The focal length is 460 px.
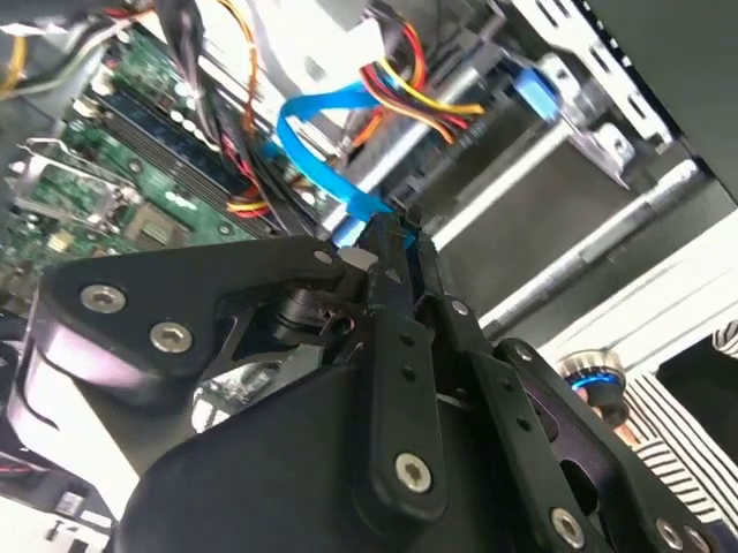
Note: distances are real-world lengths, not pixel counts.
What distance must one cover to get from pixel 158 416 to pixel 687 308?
46.7 cm

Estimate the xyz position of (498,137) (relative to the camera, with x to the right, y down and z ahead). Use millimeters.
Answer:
(51, -53, 175)

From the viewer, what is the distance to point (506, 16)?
177 millimetres

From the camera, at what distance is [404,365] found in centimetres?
8.2

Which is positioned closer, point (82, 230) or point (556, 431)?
point (556, 431)

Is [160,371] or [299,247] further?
[299,247]

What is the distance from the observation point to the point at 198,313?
0.08m

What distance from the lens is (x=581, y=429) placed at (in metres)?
0.10

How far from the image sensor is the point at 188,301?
0.08 metres

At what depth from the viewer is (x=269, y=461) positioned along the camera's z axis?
63mm

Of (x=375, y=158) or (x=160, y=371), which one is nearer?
(x=160, y=371)

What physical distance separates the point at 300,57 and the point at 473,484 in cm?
28.9

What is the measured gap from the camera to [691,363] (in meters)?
0.51

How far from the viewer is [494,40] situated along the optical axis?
0.18 m

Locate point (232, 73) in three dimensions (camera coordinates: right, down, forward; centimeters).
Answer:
(-8.7, -13.1, 29.6)

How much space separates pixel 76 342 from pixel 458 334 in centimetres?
8.1

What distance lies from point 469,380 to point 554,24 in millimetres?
114
